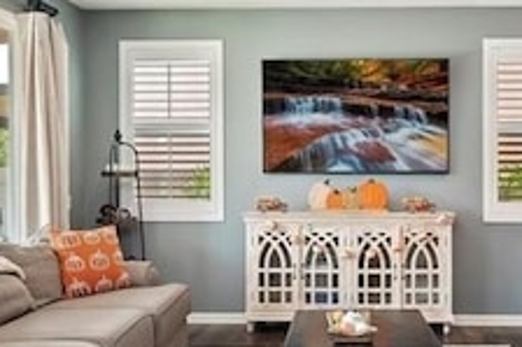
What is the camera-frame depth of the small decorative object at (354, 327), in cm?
320.3
